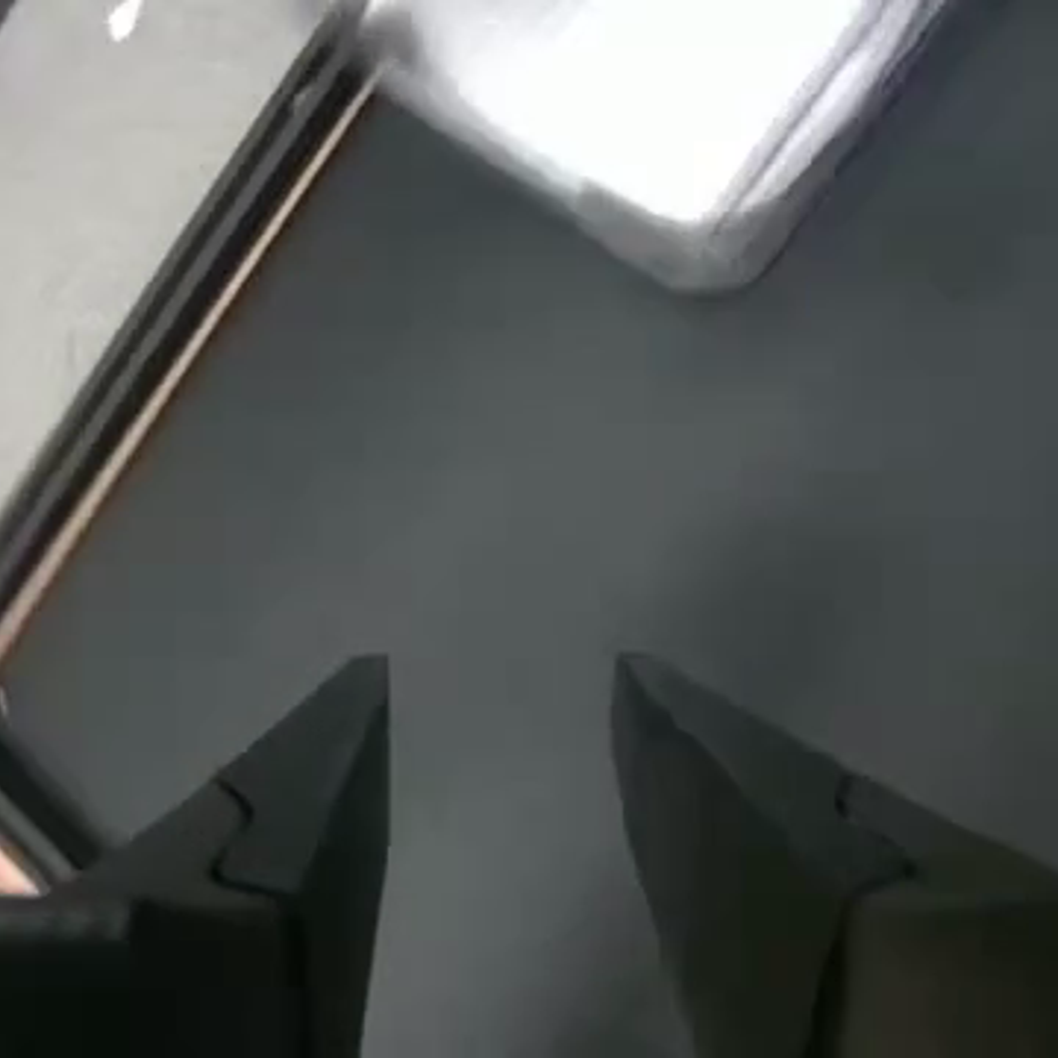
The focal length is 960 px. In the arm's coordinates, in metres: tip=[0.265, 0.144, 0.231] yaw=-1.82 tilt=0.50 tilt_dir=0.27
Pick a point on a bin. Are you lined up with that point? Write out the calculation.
Bin: pixel (677, 133)
Spot straight below the gripper: (628, 642)
Gap right in the picture: about 0.023 m
Gap up in the picture: about 0.173 m
Picture right, in the arm's axes = (cos(yaw), sin(yaw)) = (cos(-1.82), sin(-1.82)) = (-0.247, -0.969)
Picture up, in the arm's axes = (-sin(yaw), cos(yaw)) = (0.969, -0.247)
Move = gap right * picture right + gap up * picture up = 0.023 * (-0.247, -0.969) + 0.173 * (0.969, -0.247) = (0.162, -0.065) m
Goal = tip + move = (0.265, 0.144) + (0.162, -0.065) = (0.427, 0.079) m
Distance to move = sqrt(0.162^2 + (-0.065)^2) = 0.175 m
Lined up (within 0.02 m)? 0.175 >= 0.02, so no
